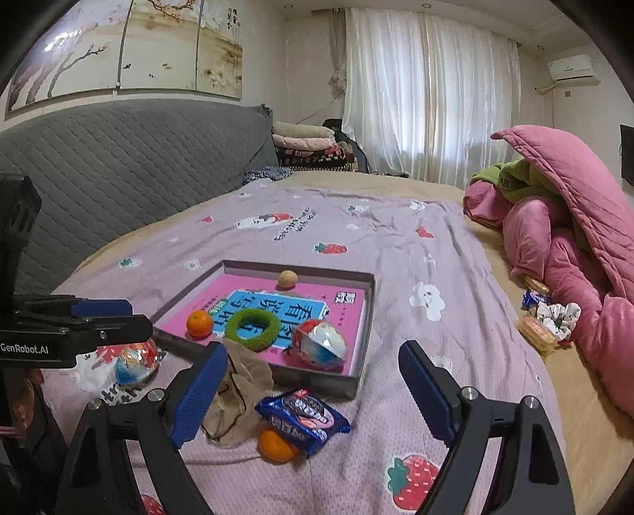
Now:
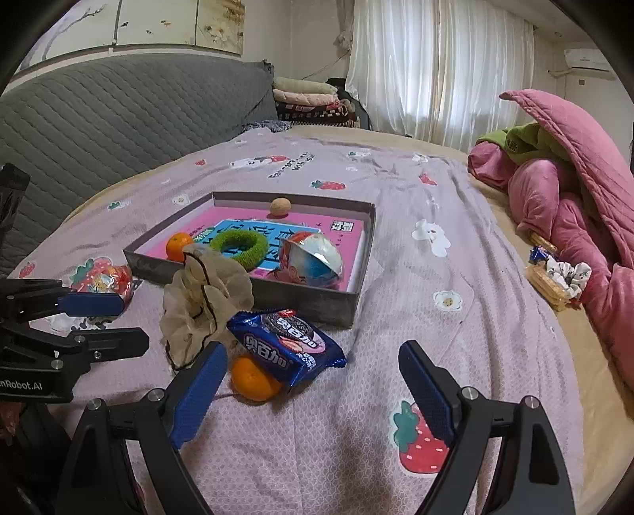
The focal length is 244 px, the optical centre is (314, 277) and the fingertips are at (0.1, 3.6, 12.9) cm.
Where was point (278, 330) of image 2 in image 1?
[296, 411]
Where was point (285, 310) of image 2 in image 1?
[300, 391]
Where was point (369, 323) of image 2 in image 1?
[369, 397]
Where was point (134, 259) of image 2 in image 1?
[157, 331]
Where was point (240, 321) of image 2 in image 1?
[265, 404]
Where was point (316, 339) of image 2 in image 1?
[326, 415]
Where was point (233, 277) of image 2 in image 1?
[255, 367]
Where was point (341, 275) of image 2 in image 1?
[345, 358]
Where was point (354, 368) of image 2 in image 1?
[357, 434]
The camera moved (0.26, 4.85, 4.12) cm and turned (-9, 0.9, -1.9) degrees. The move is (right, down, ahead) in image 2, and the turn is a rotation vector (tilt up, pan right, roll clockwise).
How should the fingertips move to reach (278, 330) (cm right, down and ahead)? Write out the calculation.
Same point in image 1: (296, 411)
Lens distortion: too large to triangulate
Depth by eye ≈ 16.1 cm
Right of the camera = (x - centre x) * depth / focal length = (278 - 314) * 16.1 / 244 = -2.4 cm
Down from the camera = (y - centre y) * depth / focal length = (330 - 277) * 16.1 / 244 = 3.5 cm
Offset = (right, down, depth) - fingertips = (-2.4, 3.5, 16.1) - (0.1, 3.6, 12.9) = (-2.5, -0.1, 3.2) cm
If I closed now, would that point be between the fingertips? no
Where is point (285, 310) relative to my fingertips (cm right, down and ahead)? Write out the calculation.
Same point in image 1: (300, 391)
Lens distortion: too large to triangulate
Depth by eye ≈ 19.0 cm
Right of the camera = (x - centre x) * depth / focal length = (285 - 314) * 19.0 / 244 = -2.3 cm
Down from the camera = (y - centre y) * depth / focal length = (310 - 277) * 19.0 / 244 = 2.6 cm
Offset = (right, down, depth) - fingertips = (-2.3, 2.6, 19.0) - (0.1, 3.6, 12.9) = (-2.4, -1.0, 6.1) cm
If I closed now, would that point be between the fingertips? no
